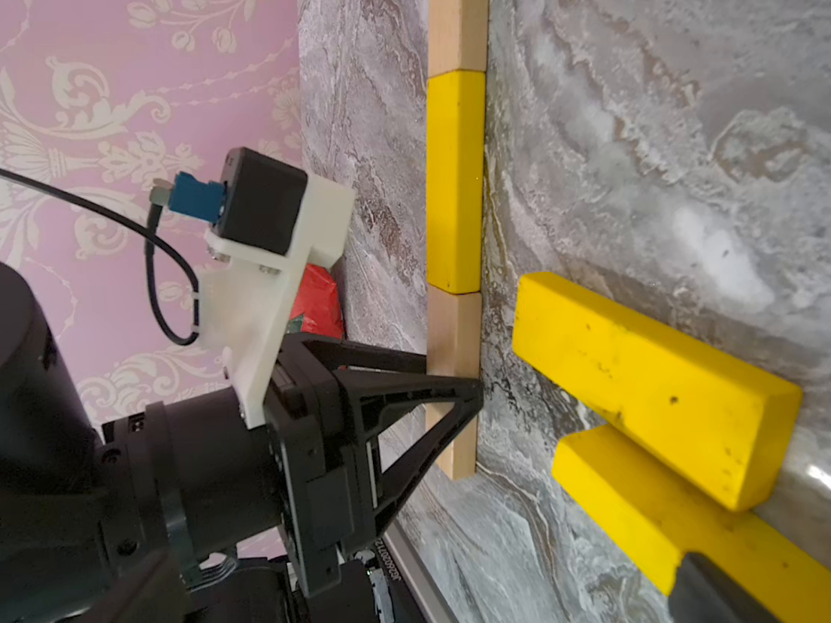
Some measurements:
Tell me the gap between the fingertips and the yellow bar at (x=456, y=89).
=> Roughly 179 millimetres.
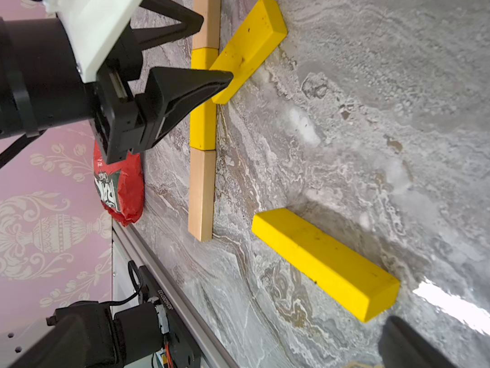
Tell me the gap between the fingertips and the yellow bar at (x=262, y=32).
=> Roughly 184 millimetres.
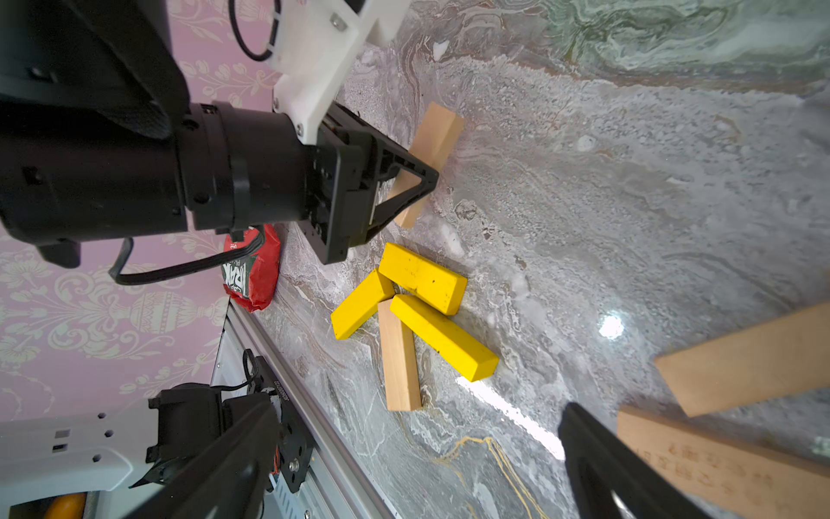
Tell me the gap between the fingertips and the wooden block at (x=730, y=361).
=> Roughly 139 millimetres.
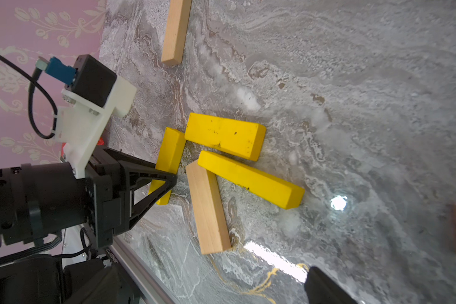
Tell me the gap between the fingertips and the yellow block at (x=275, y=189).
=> Roughly 71 millimetres.
